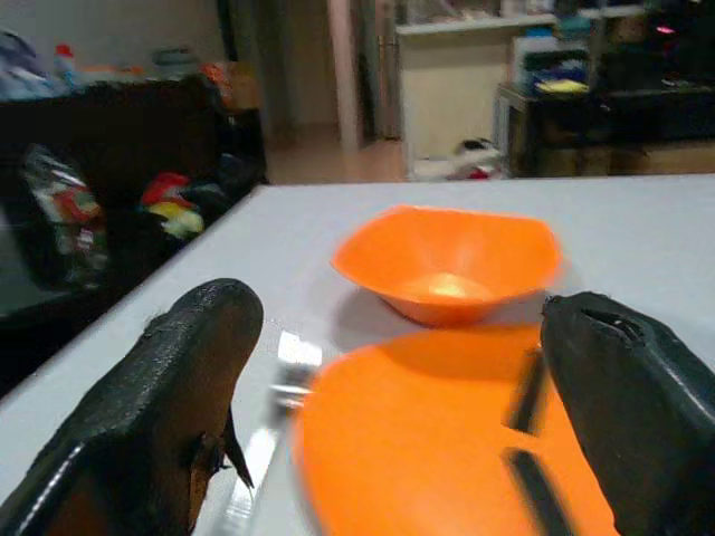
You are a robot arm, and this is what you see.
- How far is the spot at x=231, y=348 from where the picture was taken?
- The spot at x=231, y=348 sits about 8.5cm away.
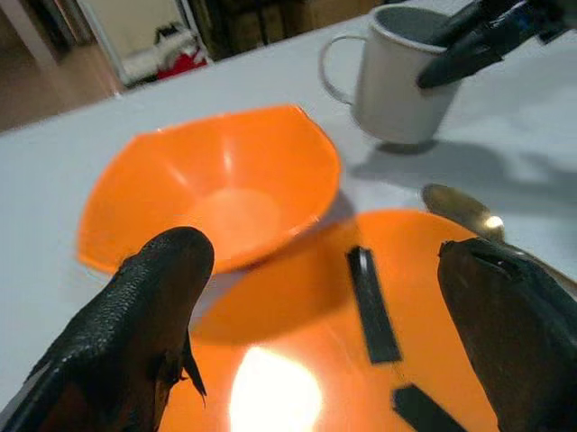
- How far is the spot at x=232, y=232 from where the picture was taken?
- The spot at x=232, y=232 sits about 29.0cm away.
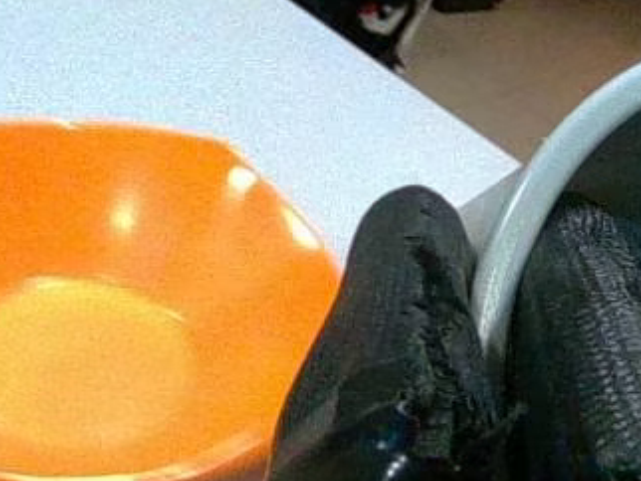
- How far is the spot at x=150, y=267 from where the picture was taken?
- The spot at x=150, y=267 sits about 36.5cm away.
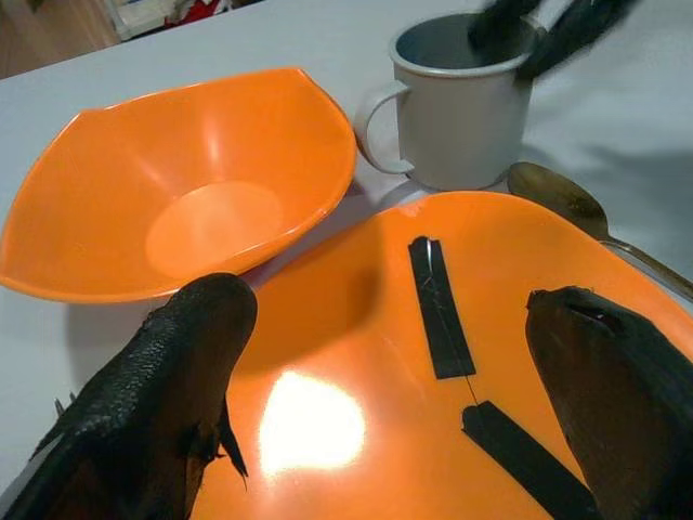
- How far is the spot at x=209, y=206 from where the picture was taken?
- The spot at x=209, y=206 sits about 29.5cm away.
